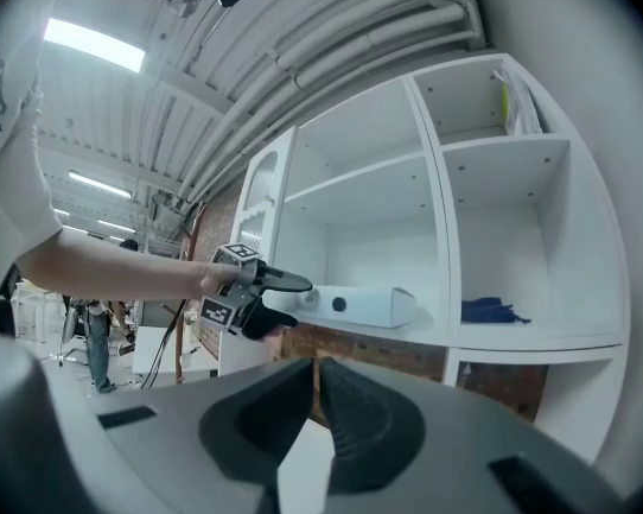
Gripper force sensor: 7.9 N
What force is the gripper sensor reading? 7.9 N
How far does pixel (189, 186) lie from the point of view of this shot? approximately 80.6in
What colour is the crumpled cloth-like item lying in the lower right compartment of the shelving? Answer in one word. Blue
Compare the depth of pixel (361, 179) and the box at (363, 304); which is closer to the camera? the box at (363, 304)
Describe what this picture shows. A person's arm reaches in from the left with a device on the hand, next to a white shelving unit in a room with exposed ceiling pipes, while dark gripper jaws show in the foreground.
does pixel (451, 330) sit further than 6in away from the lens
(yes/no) yes
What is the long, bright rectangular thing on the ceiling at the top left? A ceiling light
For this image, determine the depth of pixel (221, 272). approximately 10.4in
